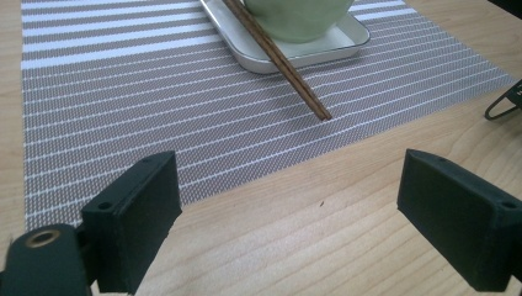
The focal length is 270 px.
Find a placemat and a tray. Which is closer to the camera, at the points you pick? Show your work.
Placemat: pixel (140, 89), depth ≈ 20.8 cm
Tray: pixel (346, 36), depth ≈ 29.5 cm
Comparison: 20.8 < 29.5
Closer: placemat
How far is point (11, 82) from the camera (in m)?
0.195
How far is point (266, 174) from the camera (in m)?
0.180
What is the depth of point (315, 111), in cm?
20.7
